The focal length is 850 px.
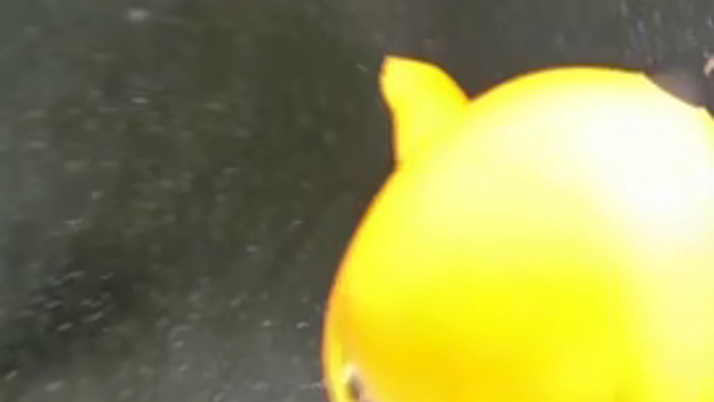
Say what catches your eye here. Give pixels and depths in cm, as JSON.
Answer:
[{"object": "small toy", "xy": [555, 298], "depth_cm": 11.0}]

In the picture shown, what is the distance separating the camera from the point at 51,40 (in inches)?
10.53

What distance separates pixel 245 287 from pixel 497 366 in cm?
14.2

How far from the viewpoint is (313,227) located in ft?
0.80

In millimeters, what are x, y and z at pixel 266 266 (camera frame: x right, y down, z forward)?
(-25, 19, 244)

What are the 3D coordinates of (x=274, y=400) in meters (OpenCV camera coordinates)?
(-0.022, 0.056, 0.239)

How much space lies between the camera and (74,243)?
25.7cm

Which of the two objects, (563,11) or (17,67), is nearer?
(563,11)

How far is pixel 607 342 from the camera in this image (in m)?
0.11

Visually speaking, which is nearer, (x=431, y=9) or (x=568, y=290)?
(x=568, y=290)

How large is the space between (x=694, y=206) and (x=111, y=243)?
0.18 m

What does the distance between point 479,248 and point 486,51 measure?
13.6 cm

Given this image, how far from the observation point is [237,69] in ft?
0.83

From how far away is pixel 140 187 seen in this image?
255mm

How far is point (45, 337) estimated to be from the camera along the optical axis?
255 millimetres

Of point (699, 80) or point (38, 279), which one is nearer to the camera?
point (699, 80)

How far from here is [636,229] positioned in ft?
0.36
